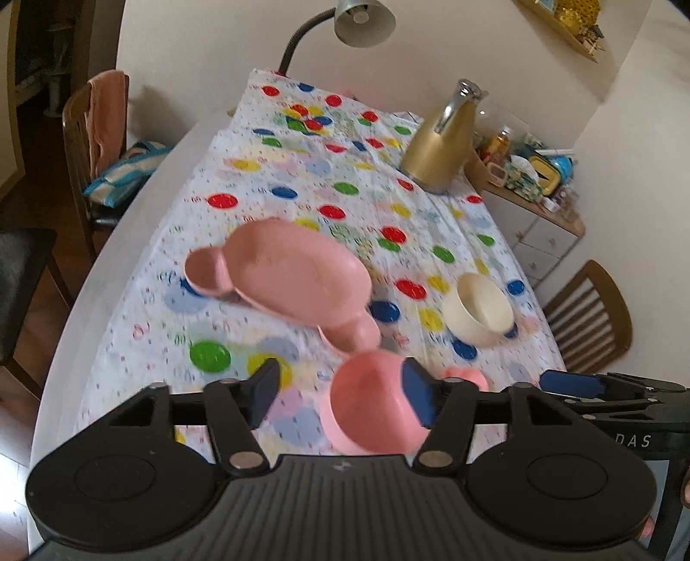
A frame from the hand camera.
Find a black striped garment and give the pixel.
No black striped garment visible.

how far the cluttered cabinet at 530,172 from the point at 266,133
Measure in centimeters. No need to be exact. Just the number.
86

Would the point at 297,426 be more than 10 centimeters from the camera in this shot? (yes/no)
Yes.

Guess how far the desk lamp is from the lens. Measure in centimeters. No need to be exact. Just the number.
54

At which pixel can you see a pink plate, and how far away, in centimeters?
284,271, 42 centimeters

